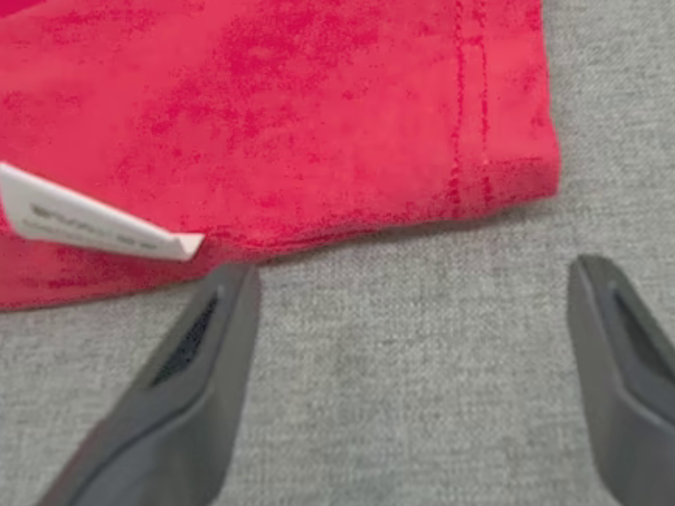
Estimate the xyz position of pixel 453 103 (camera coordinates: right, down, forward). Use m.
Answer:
(0.021, -0.026, 0.132)

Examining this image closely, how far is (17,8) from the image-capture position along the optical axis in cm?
16.4

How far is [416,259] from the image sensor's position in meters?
0.13

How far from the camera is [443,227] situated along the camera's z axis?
13.3 centimetres

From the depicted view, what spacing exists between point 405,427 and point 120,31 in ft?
0.29

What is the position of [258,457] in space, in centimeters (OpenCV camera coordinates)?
(-1.2, 3.0, 12.2)

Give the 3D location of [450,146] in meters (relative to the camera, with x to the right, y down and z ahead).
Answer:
(0.020, -0.018, 0.129)

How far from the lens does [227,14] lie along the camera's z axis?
14.1cm

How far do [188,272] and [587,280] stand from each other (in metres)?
0.07

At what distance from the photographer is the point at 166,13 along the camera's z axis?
14.4cm

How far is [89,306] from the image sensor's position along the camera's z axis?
143 mm

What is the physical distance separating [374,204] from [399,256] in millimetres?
10

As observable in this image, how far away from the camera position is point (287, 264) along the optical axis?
135mm

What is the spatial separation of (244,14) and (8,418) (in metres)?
0.08

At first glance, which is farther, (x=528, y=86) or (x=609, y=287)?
(x=528, y=86)

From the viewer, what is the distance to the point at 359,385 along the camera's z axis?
0.406ft

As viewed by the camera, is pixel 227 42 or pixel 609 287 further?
pixel 227 42

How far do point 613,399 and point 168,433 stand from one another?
0.05 metres

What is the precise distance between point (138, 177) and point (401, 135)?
46 mm

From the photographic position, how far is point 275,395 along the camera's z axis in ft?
0.41

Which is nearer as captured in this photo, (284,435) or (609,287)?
(609,287)
